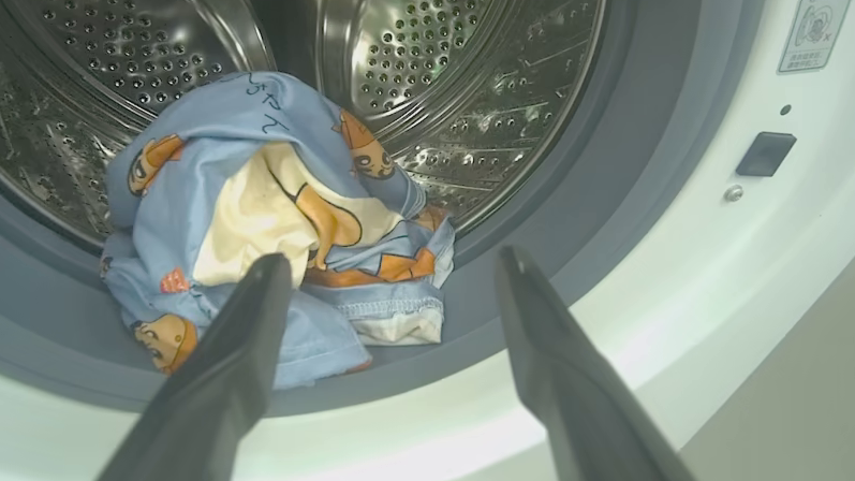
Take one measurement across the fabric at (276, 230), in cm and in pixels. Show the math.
Real span ≈ 18.3 cm
Edge pixels: (112, 220), (452, 241)
Span in the image = √((452 − 112)² + (241 − 220)²) = 341 px
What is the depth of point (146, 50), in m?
0.51
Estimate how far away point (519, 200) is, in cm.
30.6
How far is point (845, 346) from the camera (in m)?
0.86
